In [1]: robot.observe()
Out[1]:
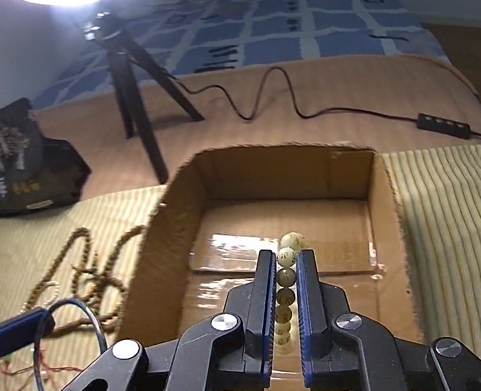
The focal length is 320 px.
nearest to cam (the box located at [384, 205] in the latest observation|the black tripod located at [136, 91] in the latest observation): box
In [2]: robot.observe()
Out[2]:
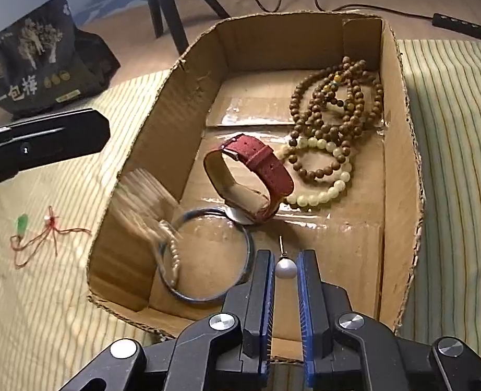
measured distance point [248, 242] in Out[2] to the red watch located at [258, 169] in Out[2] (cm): 5.5
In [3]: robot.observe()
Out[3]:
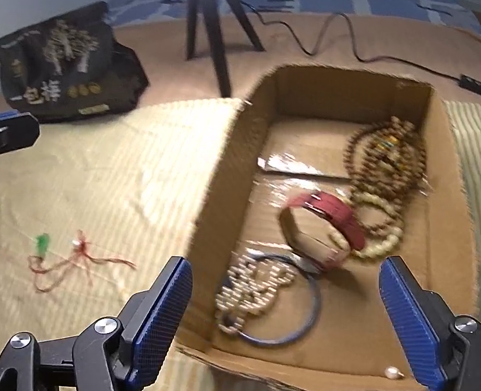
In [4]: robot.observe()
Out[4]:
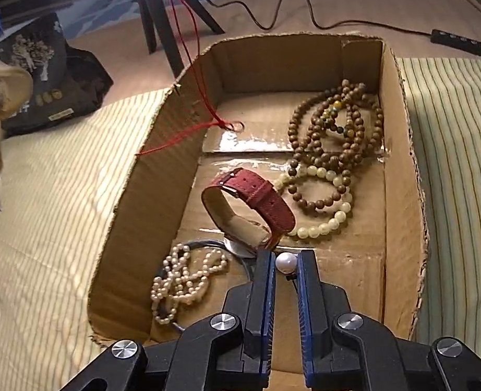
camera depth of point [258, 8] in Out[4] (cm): 42.5
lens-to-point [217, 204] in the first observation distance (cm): 30.6
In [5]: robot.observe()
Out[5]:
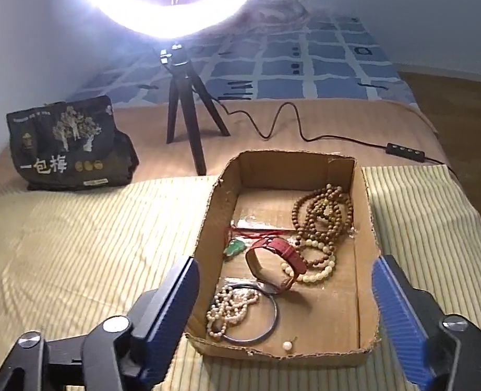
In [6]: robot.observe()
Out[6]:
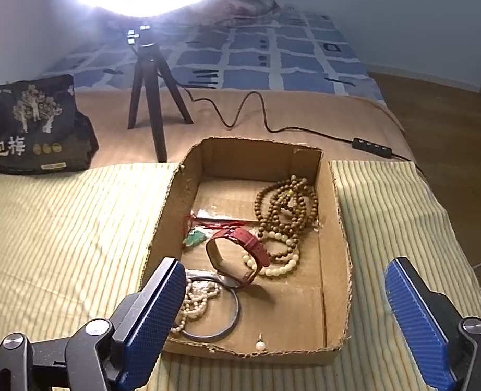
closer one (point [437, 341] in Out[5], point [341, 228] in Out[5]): point [437, 341] in Out[5]
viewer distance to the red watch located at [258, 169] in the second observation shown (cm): 17.9
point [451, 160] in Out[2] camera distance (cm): 19.9
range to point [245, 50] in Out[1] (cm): 58.2
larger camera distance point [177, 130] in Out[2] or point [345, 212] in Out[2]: point [177, 130] in Out[2]
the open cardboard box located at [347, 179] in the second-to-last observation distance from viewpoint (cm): 41.0
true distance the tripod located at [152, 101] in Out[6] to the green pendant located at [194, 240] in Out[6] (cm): 22.1
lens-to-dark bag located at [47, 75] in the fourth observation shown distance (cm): 33.7
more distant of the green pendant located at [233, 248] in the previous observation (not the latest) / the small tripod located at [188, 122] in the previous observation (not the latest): small tripod
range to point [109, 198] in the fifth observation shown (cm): 47.9
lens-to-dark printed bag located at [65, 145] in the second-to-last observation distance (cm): 46.4
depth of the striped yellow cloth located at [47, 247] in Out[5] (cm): 41.2
